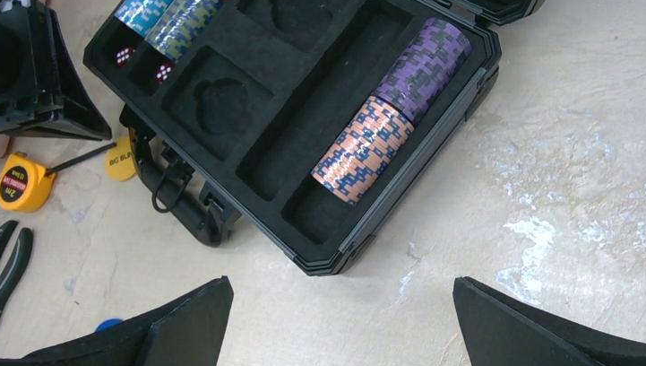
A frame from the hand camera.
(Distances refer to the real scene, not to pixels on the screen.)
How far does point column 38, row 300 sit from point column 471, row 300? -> About 45.6 centimeters
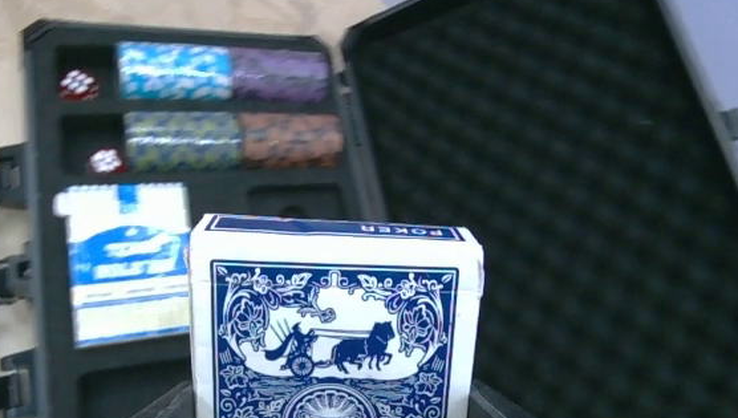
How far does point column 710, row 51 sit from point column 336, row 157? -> About 26.2 centimeters
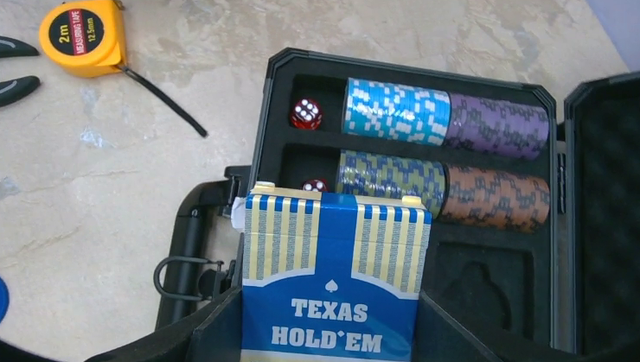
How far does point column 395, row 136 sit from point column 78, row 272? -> About 24.9 centimeters
